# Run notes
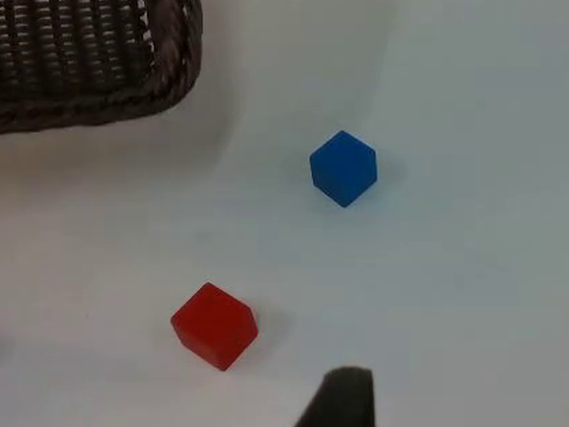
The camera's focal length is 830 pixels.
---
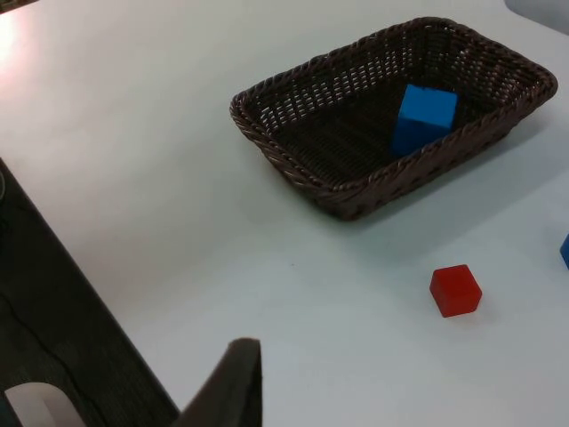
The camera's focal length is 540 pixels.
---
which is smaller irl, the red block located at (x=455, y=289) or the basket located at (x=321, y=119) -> the red block
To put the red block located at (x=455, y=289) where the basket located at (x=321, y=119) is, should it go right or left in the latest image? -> left
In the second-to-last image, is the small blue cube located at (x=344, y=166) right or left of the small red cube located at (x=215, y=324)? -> right
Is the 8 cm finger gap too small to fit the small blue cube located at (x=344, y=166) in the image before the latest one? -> no
